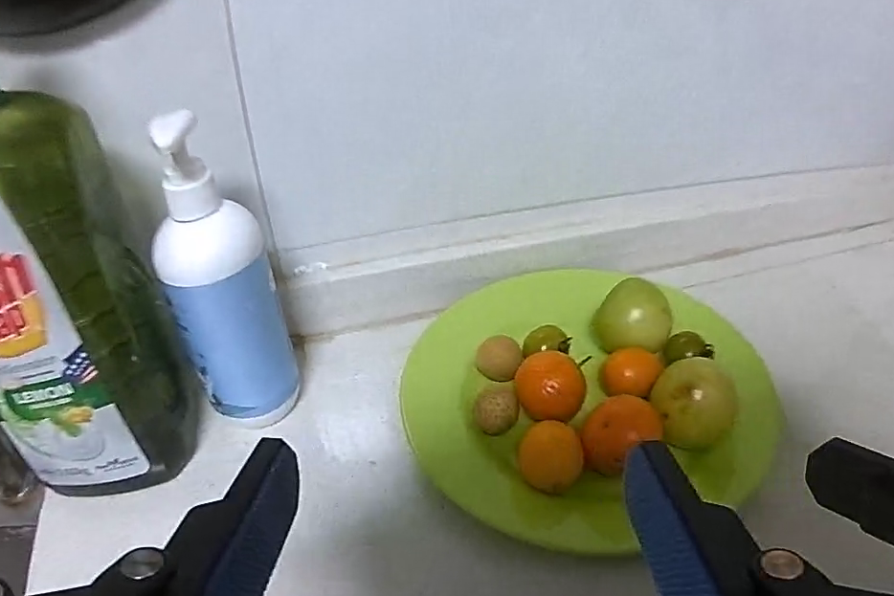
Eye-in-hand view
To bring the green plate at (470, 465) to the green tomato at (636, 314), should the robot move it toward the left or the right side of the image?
right
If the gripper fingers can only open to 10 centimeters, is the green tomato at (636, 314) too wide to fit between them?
No.
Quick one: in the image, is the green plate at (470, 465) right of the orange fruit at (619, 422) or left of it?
left
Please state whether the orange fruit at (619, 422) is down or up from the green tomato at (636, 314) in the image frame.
down
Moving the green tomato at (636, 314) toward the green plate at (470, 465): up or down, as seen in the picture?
down
